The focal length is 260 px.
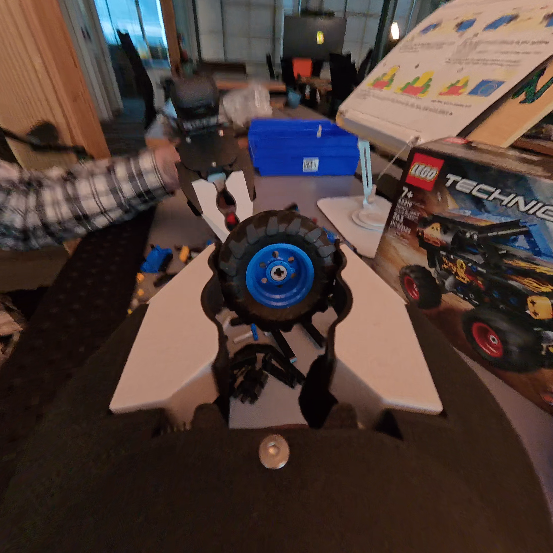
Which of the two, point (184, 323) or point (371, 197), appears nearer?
point (184, 323)

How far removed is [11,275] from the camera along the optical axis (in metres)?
1.388

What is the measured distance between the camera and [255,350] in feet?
0.924

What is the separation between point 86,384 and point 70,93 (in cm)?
89.5

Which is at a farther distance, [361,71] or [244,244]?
[361,71]

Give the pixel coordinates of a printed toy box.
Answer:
(489, 261)

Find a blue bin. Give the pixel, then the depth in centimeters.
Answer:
[303,149], 65.0 centimeters

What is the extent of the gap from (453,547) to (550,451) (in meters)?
0.301

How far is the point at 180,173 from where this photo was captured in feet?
1.023

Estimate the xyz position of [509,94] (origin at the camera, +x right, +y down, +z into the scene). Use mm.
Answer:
(256, -200, 281)

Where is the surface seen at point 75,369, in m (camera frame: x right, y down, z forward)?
(-0.183, 0.084, 0.243)

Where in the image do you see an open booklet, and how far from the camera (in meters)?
(455, 68), 0.347 meters

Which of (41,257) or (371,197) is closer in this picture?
(371,197)

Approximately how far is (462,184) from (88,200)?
0.487 metres

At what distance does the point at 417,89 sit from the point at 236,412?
489 millimetres

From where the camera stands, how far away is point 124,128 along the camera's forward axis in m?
3.917

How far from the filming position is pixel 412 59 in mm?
420

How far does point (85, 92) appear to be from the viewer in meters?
0.728

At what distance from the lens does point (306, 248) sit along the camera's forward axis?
0.119 metres

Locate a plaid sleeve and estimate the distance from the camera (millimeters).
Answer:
(66,190), 393 millimeters

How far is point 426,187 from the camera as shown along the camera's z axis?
0.261 m
